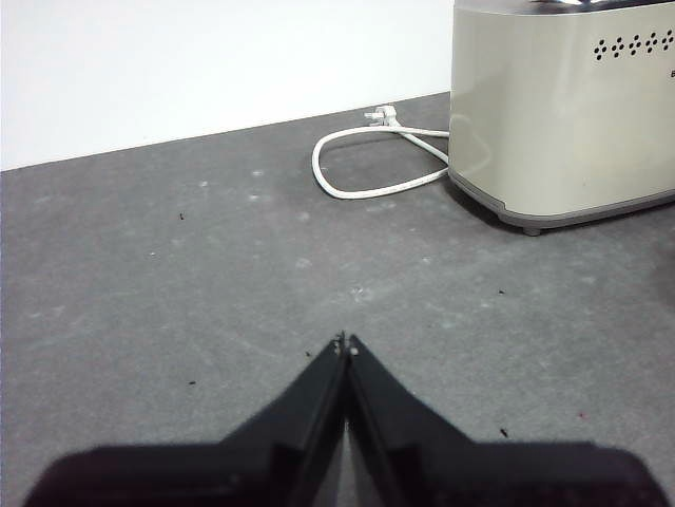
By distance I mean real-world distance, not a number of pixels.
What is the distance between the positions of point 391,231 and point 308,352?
16.3 centimetres

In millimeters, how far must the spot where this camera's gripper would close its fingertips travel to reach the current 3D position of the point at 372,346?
181

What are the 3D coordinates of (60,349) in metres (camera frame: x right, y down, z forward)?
(-0.197, 0.066, 0.333)

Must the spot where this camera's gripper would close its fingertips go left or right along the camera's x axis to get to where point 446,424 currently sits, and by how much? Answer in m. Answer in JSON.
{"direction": "right", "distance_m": 0.018}

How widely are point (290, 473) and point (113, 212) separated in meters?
0.520

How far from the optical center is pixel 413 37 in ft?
2.543

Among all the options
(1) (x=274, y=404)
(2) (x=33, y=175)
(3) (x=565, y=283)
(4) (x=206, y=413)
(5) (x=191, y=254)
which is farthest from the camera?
(2) (x=33, y=175)

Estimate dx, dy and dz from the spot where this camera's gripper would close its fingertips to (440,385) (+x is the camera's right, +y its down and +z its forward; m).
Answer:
(0.055, 0.049, 0.145)

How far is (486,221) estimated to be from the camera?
434 millimetres

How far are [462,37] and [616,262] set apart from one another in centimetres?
21.8

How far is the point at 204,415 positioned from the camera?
0.899ft

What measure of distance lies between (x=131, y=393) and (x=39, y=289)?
172mm

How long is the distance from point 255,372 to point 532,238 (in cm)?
25.2

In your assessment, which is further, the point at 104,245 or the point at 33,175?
the point at 33,175

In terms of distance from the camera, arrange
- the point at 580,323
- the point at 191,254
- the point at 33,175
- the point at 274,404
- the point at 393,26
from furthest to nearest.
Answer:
the point at 393,26, the point at 33,175, the point at 191,254, the point at 580,323, the point at 274,404

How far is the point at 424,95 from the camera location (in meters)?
0.828

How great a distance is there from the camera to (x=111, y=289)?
1.281 feet

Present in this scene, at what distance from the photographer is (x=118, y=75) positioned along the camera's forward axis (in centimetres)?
65.8

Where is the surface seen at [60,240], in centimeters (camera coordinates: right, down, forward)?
(-27.9, -1.3, 47.1)

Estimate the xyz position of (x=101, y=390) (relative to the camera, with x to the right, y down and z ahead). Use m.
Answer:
(-0.150, 0.084, 0.297)

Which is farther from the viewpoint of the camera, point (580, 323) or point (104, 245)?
point (104, 245)

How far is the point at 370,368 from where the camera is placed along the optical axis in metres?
0.109

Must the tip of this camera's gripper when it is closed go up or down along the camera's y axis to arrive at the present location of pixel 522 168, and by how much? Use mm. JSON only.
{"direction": "up", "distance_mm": 93}

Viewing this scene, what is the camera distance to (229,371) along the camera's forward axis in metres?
0.302

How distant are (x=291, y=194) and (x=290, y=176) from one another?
1.96 inches

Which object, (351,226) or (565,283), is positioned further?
(351,226)

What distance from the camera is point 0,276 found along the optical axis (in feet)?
1.386
